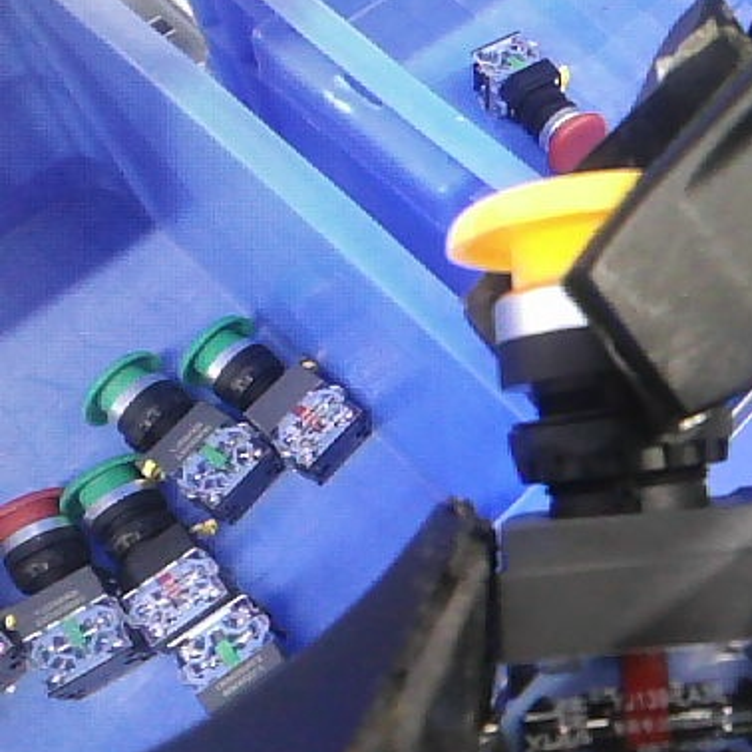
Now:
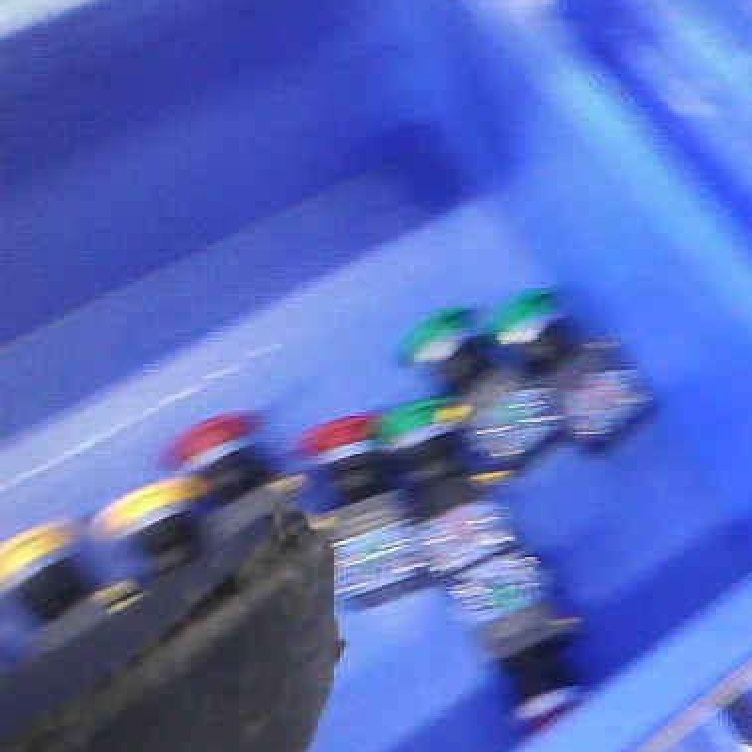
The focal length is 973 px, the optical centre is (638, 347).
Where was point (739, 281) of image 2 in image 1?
[392, 285]
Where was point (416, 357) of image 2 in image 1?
[103, 413]
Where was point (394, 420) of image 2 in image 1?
[80, 489]
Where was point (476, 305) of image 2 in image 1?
[167, 345]
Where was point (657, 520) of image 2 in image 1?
[396, 536]
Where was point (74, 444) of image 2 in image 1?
out of view
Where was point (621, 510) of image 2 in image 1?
[356, 533]
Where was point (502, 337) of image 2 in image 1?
[195, 375]
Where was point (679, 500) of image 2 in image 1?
[417, 511]
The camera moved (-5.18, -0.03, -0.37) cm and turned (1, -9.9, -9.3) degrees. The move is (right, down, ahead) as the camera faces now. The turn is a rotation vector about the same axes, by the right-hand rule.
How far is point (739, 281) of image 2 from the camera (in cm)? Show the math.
Same point in image 1: (392, 285)
Lens distortion: small
Corrected for the turn = (392, 285) rotated by (-1, 9.9, 9.3) degrees = (576, 279)
Parallax in x = 576 - 739 = -163 px
Pixels from centre = 576 - 638 = -62 px
Depth = (focal length · move right - pixels from centre · move ahead) / parallax = (973 · (-5.18) - (-62) · (-0.37)) / (-163) = (-5040.14 - 22.94) / (-163) = -5063.08 / (-163) = 31.1 cm
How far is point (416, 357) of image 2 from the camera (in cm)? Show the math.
Same point in image 1: (103, 413)
Lens distortion: small
Corrected for the turn = (103, 413) rotated by (-1, 9.9, 9.3) degrees = (299, 357)
Parallax in x = 299 - 416 = -117 px
Pixels from centre = 299 - 638 = -339 px
Depth = (focal length · move right - pixels from centre · move ahead) / parallax = (973 · (-5.18) - (-339) · (-0.37)) / (-117) = (-5040.14 - 125.43) / (-117) = -5165.57 / (-117) = 44.2 cm
